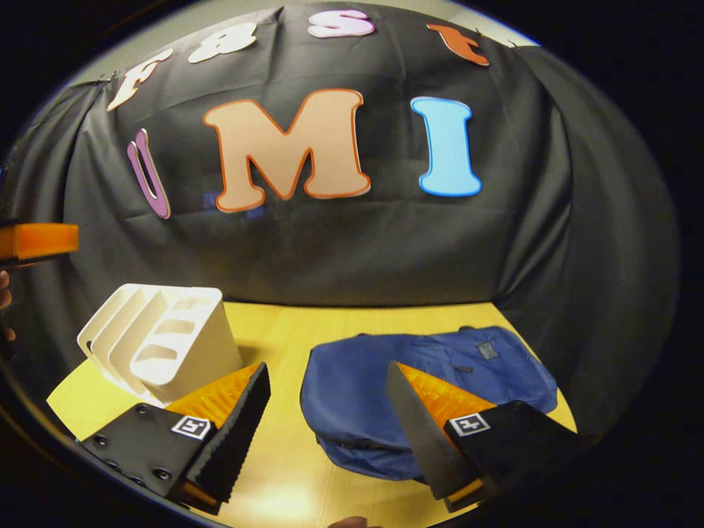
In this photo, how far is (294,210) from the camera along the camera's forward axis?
486 millimetres

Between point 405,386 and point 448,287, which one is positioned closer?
point 405,386

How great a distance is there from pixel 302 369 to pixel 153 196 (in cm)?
64.2

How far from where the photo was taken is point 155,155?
1.237 ft

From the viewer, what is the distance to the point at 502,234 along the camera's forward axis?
1.795ft

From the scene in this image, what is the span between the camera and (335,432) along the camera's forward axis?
0.228 meters

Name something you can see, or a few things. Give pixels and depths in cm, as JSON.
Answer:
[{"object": "yellow table", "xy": [301, 330], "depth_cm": 54.6}, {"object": "blue schoolbag", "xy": [367, 381], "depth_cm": 31.2}, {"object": "white bookshelf", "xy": [169, 345], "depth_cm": 25.7}]

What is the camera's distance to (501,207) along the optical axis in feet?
1.681

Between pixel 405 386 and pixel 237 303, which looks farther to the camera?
pixel 237 303

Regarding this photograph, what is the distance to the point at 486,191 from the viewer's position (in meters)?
0.496

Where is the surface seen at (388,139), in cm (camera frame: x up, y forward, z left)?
(30.2, 43.2, -8.4)

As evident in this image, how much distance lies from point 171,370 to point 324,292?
0.446 meters

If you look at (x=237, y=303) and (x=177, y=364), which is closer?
(x=177, y=364)

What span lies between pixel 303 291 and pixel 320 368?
12.18 inches

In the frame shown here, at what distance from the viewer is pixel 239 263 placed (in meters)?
0.554

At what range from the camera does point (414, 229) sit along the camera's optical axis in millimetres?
537

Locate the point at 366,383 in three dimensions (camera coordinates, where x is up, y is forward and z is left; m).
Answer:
(-0.204, 0.308, -0.026)

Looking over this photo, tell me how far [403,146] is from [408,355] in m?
0.475
